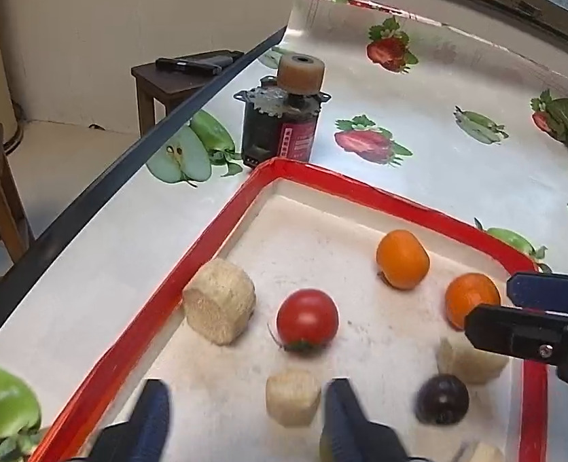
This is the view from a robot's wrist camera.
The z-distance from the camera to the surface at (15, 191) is 0.999 metres.
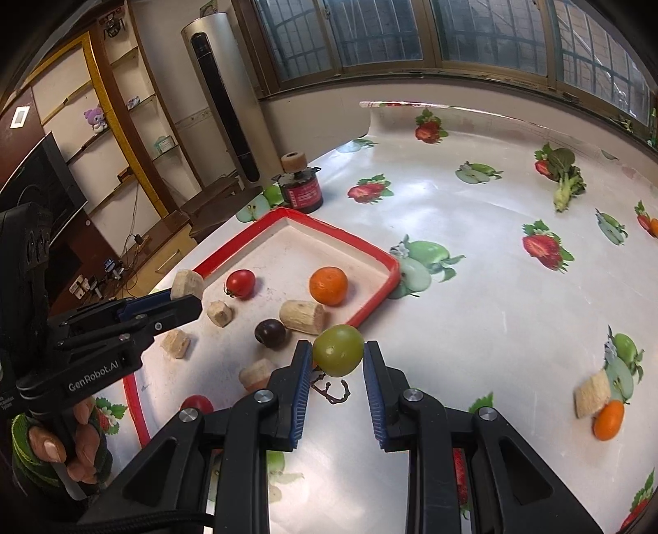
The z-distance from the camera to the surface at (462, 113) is 0.381 metres.
